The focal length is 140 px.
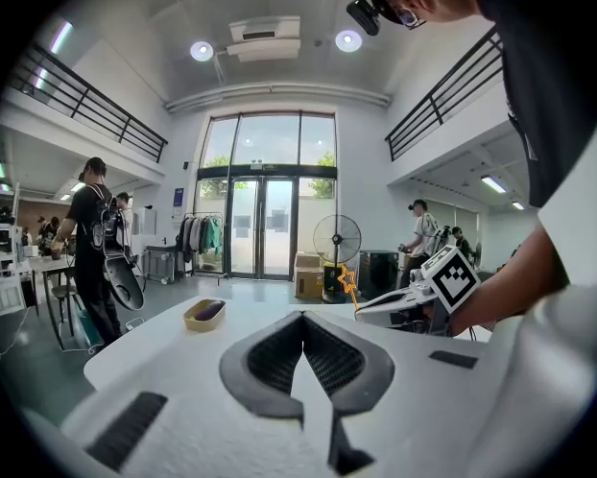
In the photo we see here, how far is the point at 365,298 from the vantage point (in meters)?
2.523

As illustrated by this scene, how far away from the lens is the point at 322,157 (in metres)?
3.527

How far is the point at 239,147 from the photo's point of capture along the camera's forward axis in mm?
3503

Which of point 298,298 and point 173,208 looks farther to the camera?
point 173,208

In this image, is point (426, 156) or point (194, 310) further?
point (426, 156)

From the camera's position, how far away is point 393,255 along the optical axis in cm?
247.7

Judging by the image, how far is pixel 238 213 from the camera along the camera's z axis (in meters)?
3.504

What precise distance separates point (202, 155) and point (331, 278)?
481.0 cm

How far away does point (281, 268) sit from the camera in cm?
355.5

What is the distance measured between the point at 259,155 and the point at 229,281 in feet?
10.987

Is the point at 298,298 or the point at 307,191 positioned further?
the point at 307,191

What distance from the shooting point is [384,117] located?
3240 mm

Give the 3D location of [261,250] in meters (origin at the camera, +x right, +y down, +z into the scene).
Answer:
(-0.917, 0.297, 3.523)

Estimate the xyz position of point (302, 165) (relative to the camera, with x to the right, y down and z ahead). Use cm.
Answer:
(10.5, -187.7, 346.1)

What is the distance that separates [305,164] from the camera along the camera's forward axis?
136.81 inches

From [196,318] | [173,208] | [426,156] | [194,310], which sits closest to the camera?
[196,318]

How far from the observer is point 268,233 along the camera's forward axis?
353.0 cm

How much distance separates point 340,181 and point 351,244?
158.9 cm

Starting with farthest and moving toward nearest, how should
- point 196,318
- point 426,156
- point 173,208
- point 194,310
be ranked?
point 173,208
point 426,156
point 194,310
point 196,318

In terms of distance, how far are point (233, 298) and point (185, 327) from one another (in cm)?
227.9

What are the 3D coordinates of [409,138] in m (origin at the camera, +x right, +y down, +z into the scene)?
(2.580, -2.367, 2.474)

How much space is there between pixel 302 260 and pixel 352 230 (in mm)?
1205

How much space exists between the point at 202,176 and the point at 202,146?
1.019 metres
